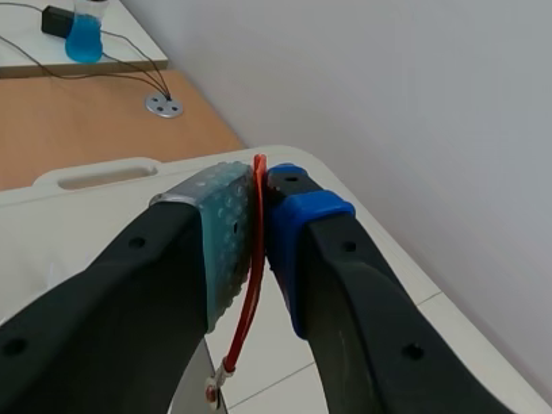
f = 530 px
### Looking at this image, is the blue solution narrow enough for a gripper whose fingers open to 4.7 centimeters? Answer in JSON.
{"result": false}

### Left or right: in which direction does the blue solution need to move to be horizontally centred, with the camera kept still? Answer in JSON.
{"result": "right"}

